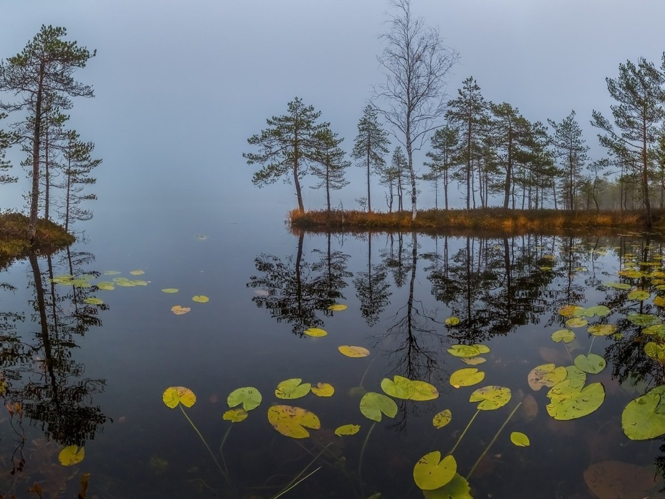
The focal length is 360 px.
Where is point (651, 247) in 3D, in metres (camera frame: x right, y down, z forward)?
(10.75, -0.08, 13.01)

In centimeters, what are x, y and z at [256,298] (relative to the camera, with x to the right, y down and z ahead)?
(-148, 95, 684)

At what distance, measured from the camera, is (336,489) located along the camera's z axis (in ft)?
7.26

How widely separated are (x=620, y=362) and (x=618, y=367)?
0.55 feet

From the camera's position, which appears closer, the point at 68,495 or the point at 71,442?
the point at 68,495

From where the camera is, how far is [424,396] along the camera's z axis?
10.8 ft

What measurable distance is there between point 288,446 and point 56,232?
18090 mm

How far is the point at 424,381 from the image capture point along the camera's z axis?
3610 mm

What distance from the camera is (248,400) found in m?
3.12

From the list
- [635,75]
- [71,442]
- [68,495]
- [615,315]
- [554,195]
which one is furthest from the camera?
[554,195]

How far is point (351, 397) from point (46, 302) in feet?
19.5

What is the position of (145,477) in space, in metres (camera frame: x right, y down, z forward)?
(-1.22, 1.48, 2.24)

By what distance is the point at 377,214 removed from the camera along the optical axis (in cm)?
2459

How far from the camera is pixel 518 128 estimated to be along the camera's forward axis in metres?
27.9

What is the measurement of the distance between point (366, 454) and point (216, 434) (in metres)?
1.14

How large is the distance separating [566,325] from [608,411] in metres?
2.39

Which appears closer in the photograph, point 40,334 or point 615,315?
point 40,334

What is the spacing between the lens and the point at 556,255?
39.0 feet

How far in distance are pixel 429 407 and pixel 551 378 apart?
1398 mm

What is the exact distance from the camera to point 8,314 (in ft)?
17.4

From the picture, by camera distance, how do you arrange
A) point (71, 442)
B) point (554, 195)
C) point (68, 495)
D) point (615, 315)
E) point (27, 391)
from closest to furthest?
point (68, 495)
point (71, 442)
point (27, 391)
point (615, 315)
point (554, 195)

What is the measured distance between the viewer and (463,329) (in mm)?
5151

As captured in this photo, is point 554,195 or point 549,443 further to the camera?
point 554,195
